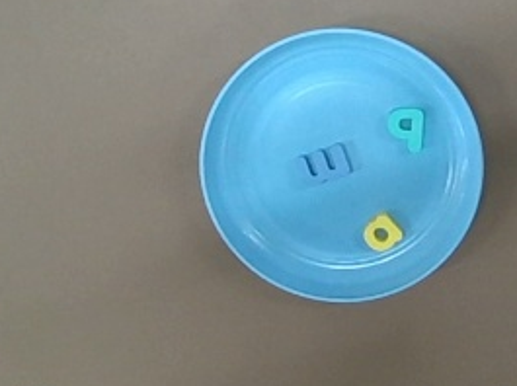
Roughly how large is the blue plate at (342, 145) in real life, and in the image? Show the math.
Actual span ≈ 19.6 cm
Edge pixels: (243, 66), (440, 263)
Span in pixels = √((440 - 243)² + (263 - 66)²) = 279 px
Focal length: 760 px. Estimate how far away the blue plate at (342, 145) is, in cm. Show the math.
Depth = focal length · actual span / span in pixels = 760 · 19.6 / 279 = 53.4 cm
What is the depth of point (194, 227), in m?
0.57
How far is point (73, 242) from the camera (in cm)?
57.7
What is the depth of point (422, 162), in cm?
54.1
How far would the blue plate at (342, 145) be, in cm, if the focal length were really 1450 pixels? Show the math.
Depth = focal length · actual span / span in pixels = 1450 · 19.6 / 279 = 101.9 cm
